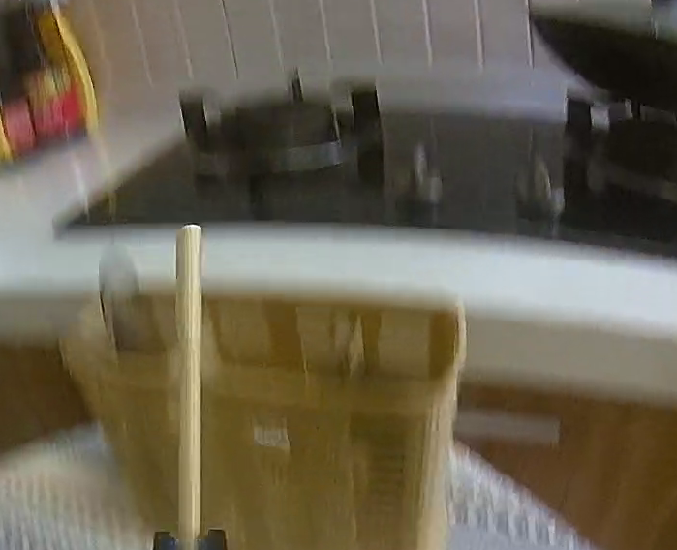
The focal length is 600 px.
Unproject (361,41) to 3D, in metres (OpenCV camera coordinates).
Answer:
(0.050, -0.352, 0.851)

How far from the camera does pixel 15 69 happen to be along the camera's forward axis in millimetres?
762

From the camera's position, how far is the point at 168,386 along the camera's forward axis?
0.247 metres

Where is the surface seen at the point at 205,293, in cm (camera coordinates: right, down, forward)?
(-7.0, 1.0, 30.9)

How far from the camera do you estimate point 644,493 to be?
0.403 metres

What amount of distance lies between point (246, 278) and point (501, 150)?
1.134ft

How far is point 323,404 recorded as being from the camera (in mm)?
229

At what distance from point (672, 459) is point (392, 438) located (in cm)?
28.6

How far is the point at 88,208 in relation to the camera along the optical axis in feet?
1.766

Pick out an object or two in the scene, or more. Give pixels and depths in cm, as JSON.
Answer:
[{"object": "tan utensil basket", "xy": [319, 449], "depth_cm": 24.4}]

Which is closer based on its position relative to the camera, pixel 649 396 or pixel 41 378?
pixel 649 396

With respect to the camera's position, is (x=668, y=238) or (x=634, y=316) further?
(x=668, y=238)

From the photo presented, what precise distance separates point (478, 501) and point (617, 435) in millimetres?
124

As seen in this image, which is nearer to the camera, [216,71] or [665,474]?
[665,474]

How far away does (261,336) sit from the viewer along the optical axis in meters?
0.311

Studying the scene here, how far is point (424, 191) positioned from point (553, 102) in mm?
464

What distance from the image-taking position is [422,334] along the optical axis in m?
0.283

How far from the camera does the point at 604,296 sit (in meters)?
0.351
